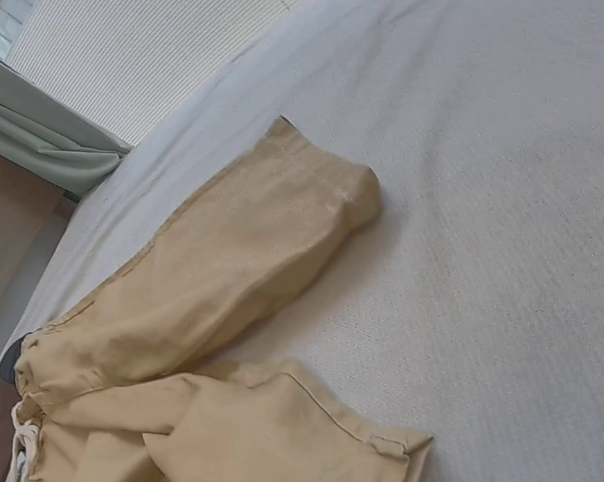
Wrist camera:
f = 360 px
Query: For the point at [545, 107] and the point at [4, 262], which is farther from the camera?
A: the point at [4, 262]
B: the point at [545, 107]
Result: A: the point at [4, 262]
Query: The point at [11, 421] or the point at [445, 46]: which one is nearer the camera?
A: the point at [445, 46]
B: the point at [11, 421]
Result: A: the point at [445, 46]
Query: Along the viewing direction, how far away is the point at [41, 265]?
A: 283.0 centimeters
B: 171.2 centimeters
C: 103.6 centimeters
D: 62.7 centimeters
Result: C: 103.6 centimeters
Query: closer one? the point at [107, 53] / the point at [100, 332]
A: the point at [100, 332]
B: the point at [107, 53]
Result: A: the point at [100, 332]
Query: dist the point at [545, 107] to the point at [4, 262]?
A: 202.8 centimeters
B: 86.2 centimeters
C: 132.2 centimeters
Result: C: 132.2 centimeters
